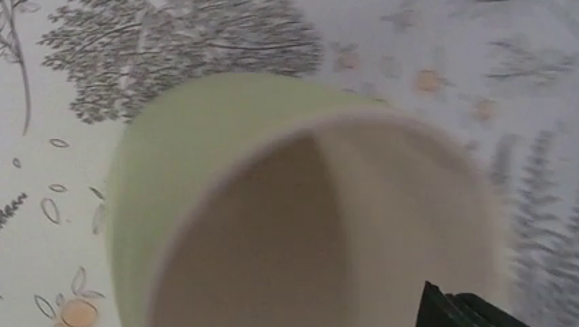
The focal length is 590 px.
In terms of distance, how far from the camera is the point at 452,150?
0.12m

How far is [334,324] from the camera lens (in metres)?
0.17

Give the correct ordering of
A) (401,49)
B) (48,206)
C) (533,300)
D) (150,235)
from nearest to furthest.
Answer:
(150,235)
(48,206)
(401,49)
(533,300)

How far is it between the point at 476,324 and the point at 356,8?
0.493ft

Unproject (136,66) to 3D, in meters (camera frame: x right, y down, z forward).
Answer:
(-0.051, -0.032, 0.188)

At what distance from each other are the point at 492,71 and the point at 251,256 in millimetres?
125

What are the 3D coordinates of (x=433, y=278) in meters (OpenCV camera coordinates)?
(0.033, 0.027, 0.148)

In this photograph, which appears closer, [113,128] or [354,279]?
[354,279]

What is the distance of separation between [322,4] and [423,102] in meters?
0.06

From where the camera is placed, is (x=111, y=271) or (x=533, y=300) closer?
(x=111, y=271)

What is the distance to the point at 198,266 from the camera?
207mm

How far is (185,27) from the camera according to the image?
19.1 centimetres

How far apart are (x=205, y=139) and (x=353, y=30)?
4.50 inches

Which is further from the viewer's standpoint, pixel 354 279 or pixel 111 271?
pixel 111 271

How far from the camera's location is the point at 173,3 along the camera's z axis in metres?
0.19

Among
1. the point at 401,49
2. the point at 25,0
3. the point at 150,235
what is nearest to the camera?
the point at 150,235

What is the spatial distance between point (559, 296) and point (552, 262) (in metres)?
0.02

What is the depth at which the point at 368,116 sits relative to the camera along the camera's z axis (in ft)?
0.37

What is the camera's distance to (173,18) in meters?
0.19

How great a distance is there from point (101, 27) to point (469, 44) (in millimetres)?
144

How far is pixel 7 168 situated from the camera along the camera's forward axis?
0.590 feet

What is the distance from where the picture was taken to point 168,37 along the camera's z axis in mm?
190

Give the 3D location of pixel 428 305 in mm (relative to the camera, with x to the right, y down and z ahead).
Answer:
(21, 22, 99)
